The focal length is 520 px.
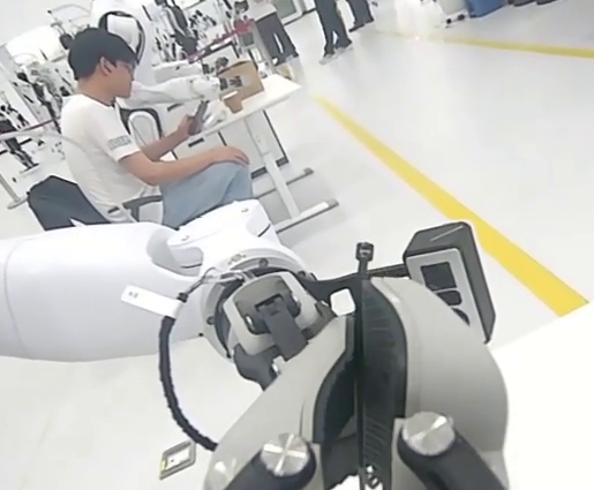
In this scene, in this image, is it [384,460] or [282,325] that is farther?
[282,325]

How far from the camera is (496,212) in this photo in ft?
7.10

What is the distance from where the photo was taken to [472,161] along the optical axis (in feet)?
8.83

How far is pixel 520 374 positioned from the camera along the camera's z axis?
19.33 inches

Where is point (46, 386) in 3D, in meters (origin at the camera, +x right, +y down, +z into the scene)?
(-1.196, 0.716, 2.595)

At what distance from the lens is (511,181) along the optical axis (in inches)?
91.94

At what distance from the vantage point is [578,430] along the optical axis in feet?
1.34

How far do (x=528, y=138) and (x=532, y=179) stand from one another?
0.48 metres

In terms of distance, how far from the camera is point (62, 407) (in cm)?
236.9

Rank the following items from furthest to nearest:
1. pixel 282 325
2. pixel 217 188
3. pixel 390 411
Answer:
pixel 217 188, pixel 282 325, pixel 390 411

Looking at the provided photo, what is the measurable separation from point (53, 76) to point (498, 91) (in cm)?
472.5

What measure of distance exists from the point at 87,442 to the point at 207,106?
1.65m

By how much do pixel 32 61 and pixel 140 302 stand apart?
6.73 m

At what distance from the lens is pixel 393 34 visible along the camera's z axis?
240.94 inches

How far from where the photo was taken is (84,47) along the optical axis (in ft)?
8.06

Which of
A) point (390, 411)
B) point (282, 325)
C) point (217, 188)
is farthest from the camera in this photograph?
point (217, 188)

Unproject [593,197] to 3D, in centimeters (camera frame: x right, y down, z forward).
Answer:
(119.1, -18.1, 194.4)

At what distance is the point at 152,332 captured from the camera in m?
0.35

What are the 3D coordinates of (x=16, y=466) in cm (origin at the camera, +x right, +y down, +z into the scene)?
(-110.8, 90.9, 211.5)

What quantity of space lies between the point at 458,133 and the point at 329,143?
1.10m

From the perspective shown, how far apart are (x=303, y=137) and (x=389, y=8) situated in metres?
3.08

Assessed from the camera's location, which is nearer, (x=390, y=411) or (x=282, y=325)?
(x=390, y=411)
